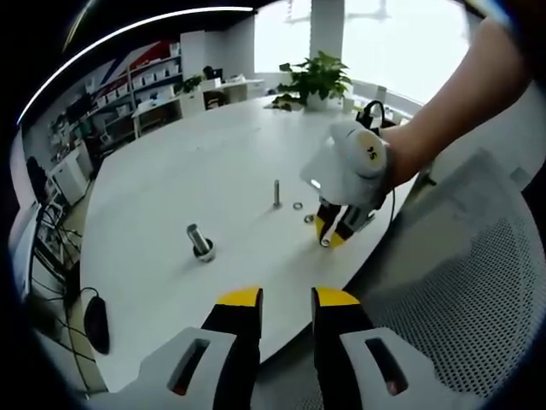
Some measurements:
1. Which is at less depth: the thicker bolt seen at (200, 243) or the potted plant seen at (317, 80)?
The thicker bolt, it seems.
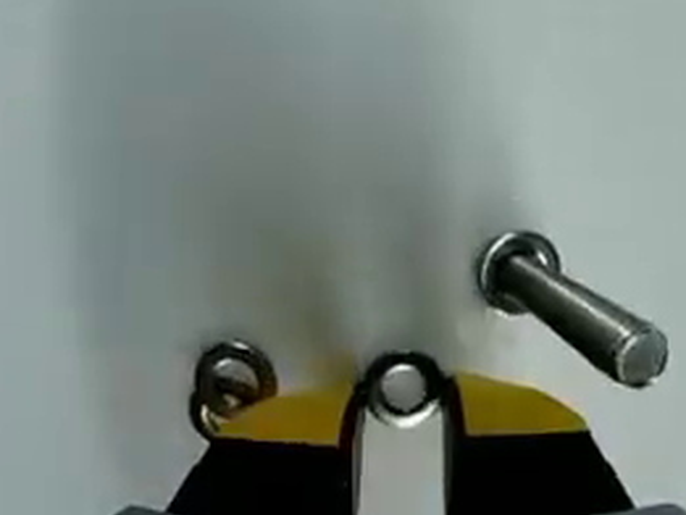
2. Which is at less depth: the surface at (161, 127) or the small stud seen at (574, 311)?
The small stud seen at (574, 311), it seems.
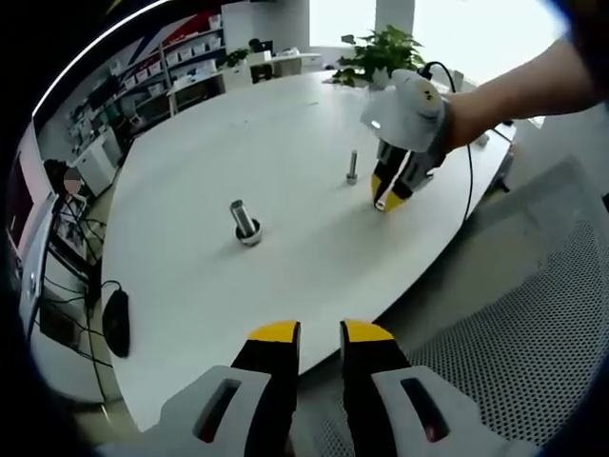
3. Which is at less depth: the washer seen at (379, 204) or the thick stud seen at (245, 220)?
The thick stud, it seems.
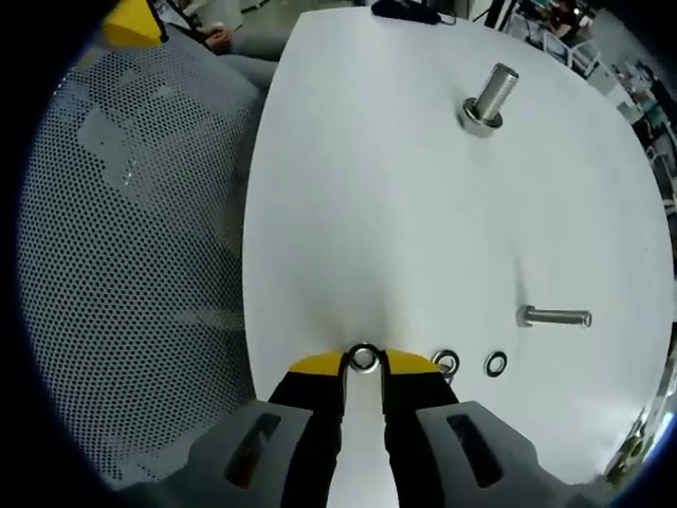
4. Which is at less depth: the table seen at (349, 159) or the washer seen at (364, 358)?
The washer, it seems.
